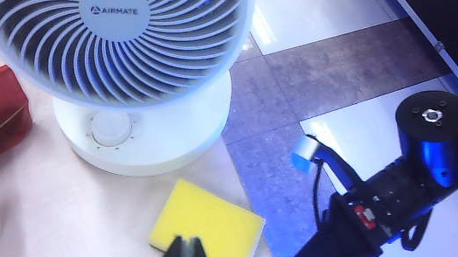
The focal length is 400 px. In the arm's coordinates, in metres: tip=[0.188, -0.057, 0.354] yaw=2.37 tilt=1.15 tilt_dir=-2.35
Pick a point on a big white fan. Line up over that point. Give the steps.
Big white fan: pixel (109, 5)
Going straight down, the gripper lands: below the picture
Gap right in the picture: about -0.068 m
Gap up in the picture: about 0.172 m
Picture right, in the arm's axes = (cos(yaw), sin(yaw)) = (cos(2.37), sin(2.37)) = (-0.717, 0.697)
Picture up, in the arm's axes = (-sin(yaw), cos(yaw)) = (-0.697, -0.717)
Move = gap right * picture right + gap up * picture up = -0.068 * (-0.717, 0.697) + 0.172 * (-0.697, -0.717) = (-0.071, -0.171) m
Target = tip + move = (0.188, -0.057) + (-0.071, -0.171) = (0.117, -0.228) m
Distance to move = sqrt((-0.071)^2 + (-0.171)^2) = 0.185 m
Lined up before the move (within 0.02 m)? 0.185 >= 0.02, so no
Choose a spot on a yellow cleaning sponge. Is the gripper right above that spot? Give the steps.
Yellow cleaning sponge: pixel (208, 231)
Going straight down, the gripper lands: below the picture
Gap right in the picture: about 0.004 m
Gap up in the picture: about 0.093 m
Picture right, in the arm's axes = (cos(yaw), sin(yaw)) = (cos(2.37), sin(2.37)) = (-0.717, 0.697)
Picture up, in the arm's axes = (-sin(yaw), cos(yaw)) = (-0.697, -0.717)
Move = gap right * picture right + gap up * picture up = 0.004 * (-0.717, 0.697) + 0.093 * (-0.697, -0.717) = (-0.068, -0.064) m
Target = tip + move = (0.188, -0.057) + (-0.068, -0.064) = (0.120, -0.121) m
Distance to move = sqrt((-0.068)^2 + (-0.064)^2) = 0.093 m
Lined up (within 0.02 m)? 0.093 >= 0.02, so no
